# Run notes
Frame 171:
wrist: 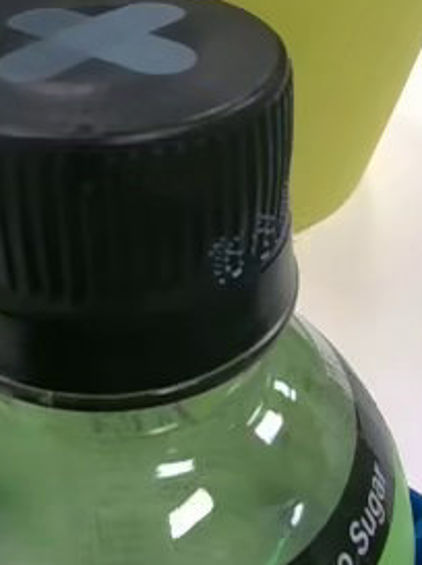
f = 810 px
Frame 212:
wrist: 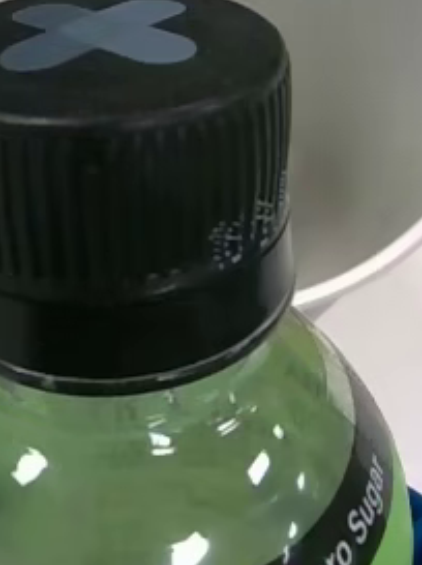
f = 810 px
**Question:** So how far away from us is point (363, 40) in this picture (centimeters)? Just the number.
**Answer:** 38.1

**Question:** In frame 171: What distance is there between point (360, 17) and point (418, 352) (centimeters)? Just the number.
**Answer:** 16.8

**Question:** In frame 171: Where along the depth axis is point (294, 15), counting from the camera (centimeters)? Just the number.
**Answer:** 29.8

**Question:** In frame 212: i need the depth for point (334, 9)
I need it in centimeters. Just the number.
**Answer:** 38.2

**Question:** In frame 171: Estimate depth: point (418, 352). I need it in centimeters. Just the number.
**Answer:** 40.1

